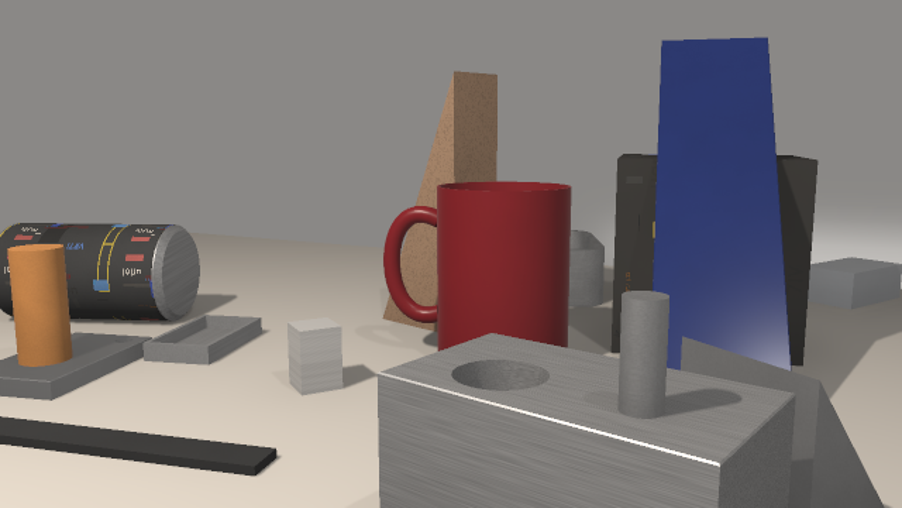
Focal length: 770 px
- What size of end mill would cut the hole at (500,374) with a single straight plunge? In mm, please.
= 30
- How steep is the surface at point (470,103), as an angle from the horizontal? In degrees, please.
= 90
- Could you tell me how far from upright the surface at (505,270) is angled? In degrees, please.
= 0
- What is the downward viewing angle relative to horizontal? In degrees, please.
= 9
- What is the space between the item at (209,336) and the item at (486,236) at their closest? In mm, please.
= 95
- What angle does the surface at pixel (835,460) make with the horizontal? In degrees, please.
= 90
